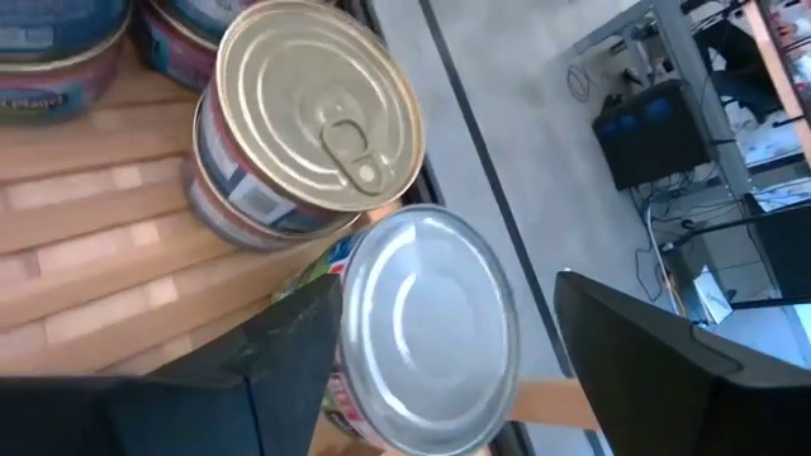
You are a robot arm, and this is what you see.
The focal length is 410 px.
left shift needed to align gripper with the golden pull-tab can at [318, 115]?
=> Yes
find the forward offset of the golden pull-tab can at [318, 115] from the fingertips along the gripper's axis
In cm, please. A rough figure will do.
=> 6 cm
Vertical offset of the golden pull-tab can at [318, 115] w.r.t. gripper axis, gripper frame. In cm, please. A rough figure will do.
=> Up by 4 cm
is it lined up with the grey-topped can at [425, 331] within 4.8 cm or not
=> Yes
How far forward must the end effector still travel before its fingertips draw even with the grey-topped can at [425, 331], in cm? A rough figure will do.
=> 2 cm
